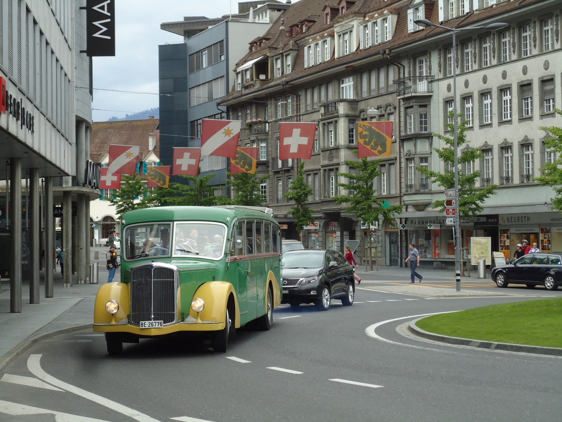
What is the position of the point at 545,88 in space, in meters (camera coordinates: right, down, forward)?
(13.81, -6.40, 47.59)

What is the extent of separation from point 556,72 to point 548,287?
1607cm

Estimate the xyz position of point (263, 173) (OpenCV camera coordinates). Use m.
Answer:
(-1.43, -3.15, 76.19)

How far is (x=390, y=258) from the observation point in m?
61.4

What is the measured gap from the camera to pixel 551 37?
46.9 meters

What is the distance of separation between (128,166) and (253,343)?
25364mm

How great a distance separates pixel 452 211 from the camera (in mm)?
33844

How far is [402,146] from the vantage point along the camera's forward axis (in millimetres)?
58031

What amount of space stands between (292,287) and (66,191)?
57.4ft

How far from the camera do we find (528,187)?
159 feet

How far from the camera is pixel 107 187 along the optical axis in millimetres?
44719

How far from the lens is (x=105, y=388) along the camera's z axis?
10.9 metres

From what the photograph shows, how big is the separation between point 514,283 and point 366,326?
19.0m

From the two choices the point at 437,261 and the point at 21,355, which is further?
the point at 437,261

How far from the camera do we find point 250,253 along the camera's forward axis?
17.2 m

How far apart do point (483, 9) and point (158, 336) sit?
3947 centimetres

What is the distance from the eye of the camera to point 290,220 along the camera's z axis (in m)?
72.8

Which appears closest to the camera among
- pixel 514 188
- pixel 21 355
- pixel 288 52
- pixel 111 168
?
pixel 21 355

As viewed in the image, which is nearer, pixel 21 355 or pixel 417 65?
pixel 21 355

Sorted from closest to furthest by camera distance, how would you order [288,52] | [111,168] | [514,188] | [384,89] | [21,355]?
[21,355]
[111,168]
[514,188]
[384,89]
[288,52]

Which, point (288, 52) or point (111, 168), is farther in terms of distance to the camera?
point (288, 52)

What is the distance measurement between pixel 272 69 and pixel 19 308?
55.5 meters

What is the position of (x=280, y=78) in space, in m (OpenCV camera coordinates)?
(-0.06, -10.78, 74.25)
